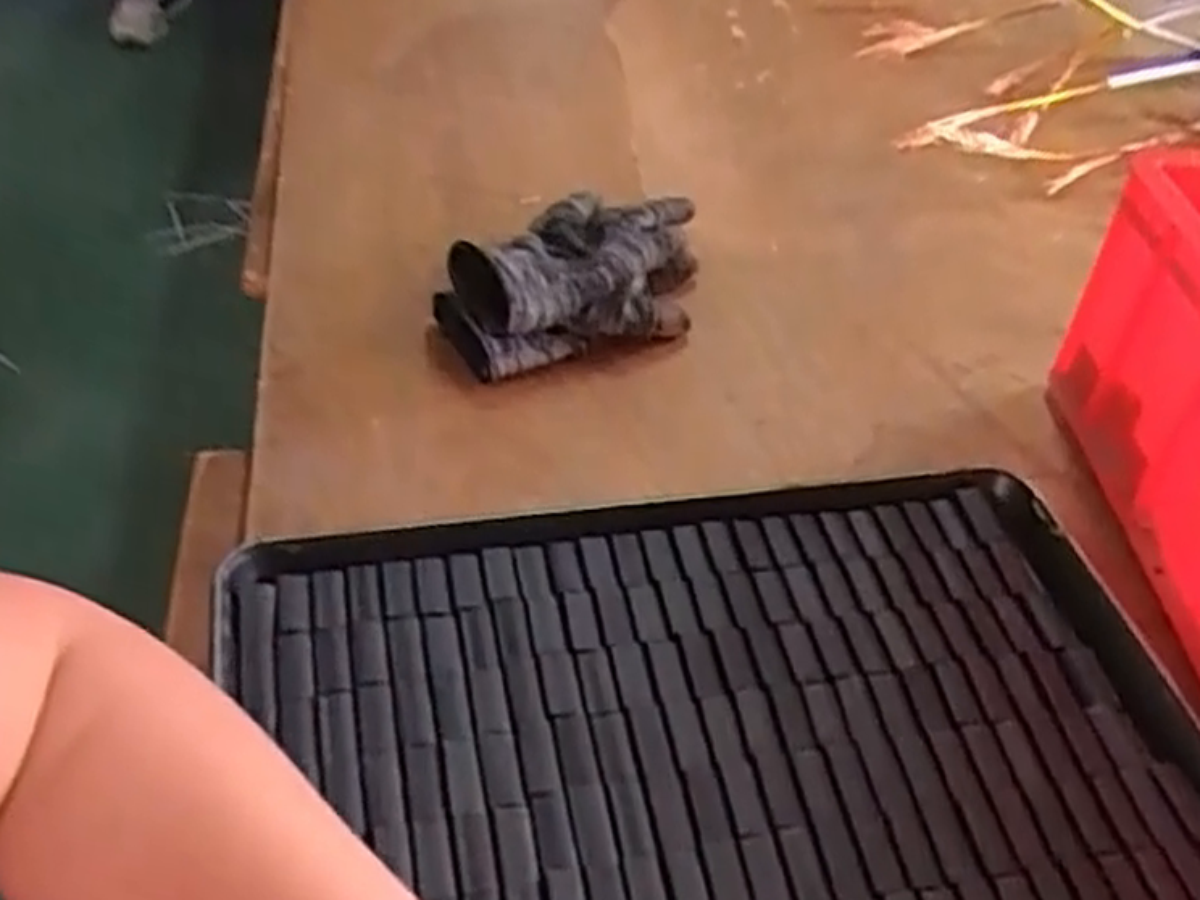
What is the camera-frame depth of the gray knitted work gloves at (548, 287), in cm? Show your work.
Opposite edges: (433, 315), (693, 253)
Real size across the view ≈ 15.6 cm
Size in pixels = √((693 − 433)² + (315 − 253)²) = 267 px
Focal length ≈ 1180 px
Depth = focal length × real size ÷ size in pixels = 1180 × 15.6 ÷ 267 = 68.9 cm
